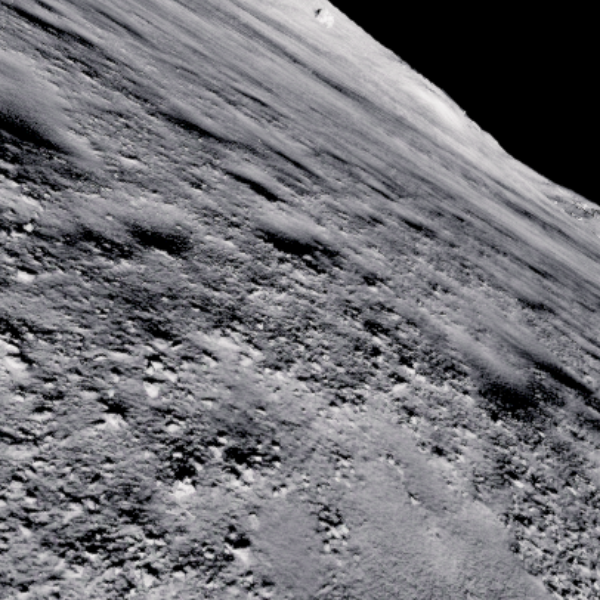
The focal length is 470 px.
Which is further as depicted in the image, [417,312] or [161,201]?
[417,312]

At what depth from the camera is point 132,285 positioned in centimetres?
239

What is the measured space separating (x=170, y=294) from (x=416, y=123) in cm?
5602

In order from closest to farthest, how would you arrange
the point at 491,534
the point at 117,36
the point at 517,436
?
the point at 491,534, the point at 517,436, the point at 117,36

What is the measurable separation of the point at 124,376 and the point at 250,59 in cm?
1460

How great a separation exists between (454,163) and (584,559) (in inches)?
1282

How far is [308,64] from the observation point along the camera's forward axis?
33405 mm

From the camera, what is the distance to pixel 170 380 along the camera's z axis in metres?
2.06

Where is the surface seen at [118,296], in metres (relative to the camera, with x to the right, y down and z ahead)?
(-0.87, -0.03, 2.27)

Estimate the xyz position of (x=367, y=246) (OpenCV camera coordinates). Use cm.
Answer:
(74, -62, 522)

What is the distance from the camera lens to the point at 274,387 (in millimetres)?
2425

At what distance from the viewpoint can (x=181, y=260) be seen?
9.27ft

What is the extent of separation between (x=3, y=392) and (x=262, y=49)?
22.4 m

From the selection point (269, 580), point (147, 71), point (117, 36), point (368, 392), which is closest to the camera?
point (269, 580)

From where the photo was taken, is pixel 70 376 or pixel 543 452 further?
pixel 543 452

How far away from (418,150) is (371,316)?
2155cm

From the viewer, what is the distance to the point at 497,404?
3836 mm

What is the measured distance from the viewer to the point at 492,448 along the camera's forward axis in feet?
10.6

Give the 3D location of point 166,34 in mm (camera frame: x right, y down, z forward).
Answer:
(-2798, -5559, 9150)

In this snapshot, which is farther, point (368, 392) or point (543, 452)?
point (543, 452)

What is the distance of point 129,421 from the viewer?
1.80m

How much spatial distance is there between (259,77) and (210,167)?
28.8 ft

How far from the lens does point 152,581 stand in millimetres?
1455
